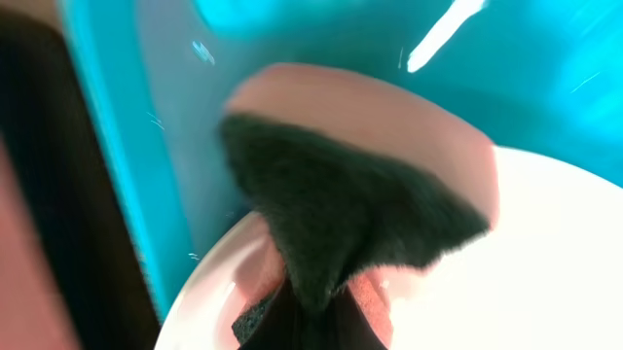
[request] the depth at the spot at column 142, row 313 in inches?
[reply] 5.9
[request] Estimate the distance between the camera and the spot at column 151, row 312. I need it in inches.
[reply] 5.9
[request] Which one is closer up, the spot at column 110, row 262 or the spot at column 513, row 269?
[reply] spot at column 513, row 269
[request] Can you measure the spot at column 208, row 67 to the spot at column 513, row 269 in inches?
[reply] 5.2
[request] Are the camera and the spot at column 417, row 330 separated by more than 10 inches? (Y/N)
[reply] N
